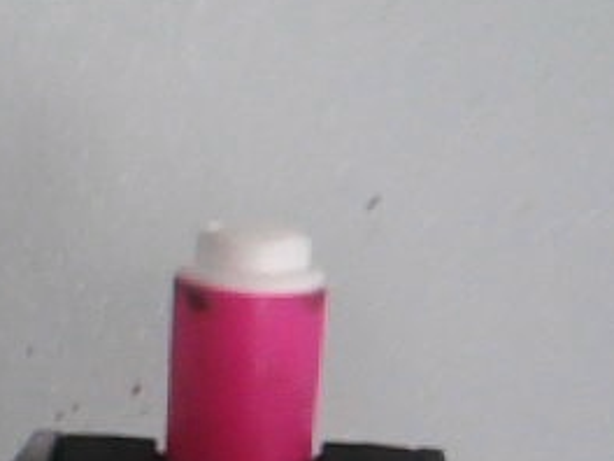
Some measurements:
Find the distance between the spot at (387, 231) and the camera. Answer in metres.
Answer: 0.183 metres.
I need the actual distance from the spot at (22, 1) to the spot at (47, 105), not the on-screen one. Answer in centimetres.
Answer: 1.7 centimetres.
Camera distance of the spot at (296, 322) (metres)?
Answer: 0.103 metres.
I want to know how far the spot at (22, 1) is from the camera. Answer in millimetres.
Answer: 178 millimetres.
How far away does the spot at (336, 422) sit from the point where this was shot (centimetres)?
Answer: 18.2 centimetres.
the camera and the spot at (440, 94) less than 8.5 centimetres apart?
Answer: No.
